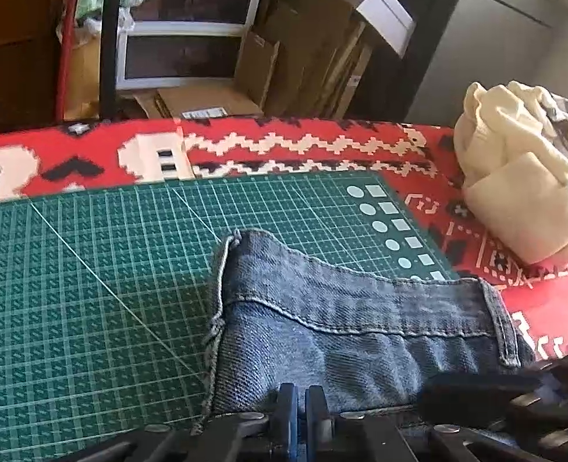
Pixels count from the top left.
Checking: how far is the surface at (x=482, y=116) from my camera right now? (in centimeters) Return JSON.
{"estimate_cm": 35.0}
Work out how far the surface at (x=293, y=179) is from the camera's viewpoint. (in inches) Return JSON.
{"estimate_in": 12.4}
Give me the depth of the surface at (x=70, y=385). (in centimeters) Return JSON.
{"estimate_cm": 16.8}
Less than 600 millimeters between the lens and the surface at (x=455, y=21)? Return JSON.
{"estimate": false}
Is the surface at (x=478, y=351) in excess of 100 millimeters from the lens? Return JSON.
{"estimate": true}
